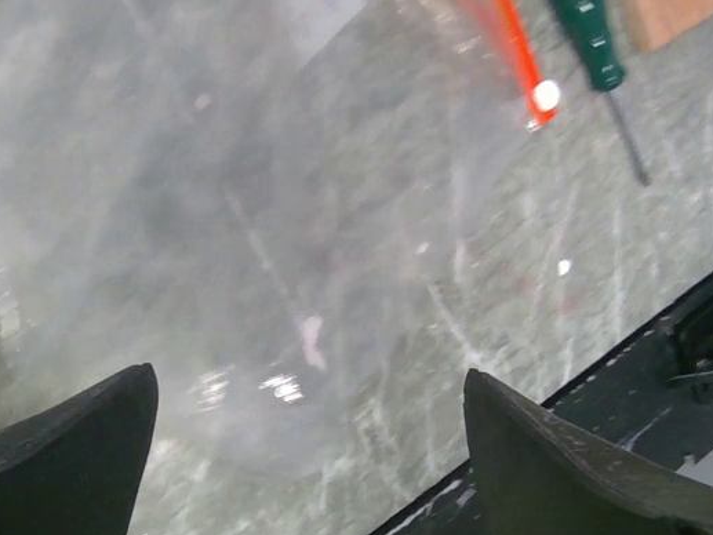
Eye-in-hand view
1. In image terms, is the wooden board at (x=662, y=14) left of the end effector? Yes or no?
no
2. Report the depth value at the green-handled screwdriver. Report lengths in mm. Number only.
349
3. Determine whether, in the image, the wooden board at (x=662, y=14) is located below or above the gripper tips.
above
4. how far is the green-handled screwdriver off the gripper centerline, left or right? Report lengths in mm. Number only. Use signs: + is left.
-156
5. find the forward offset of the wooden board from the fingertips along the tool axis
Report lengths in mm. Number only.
307
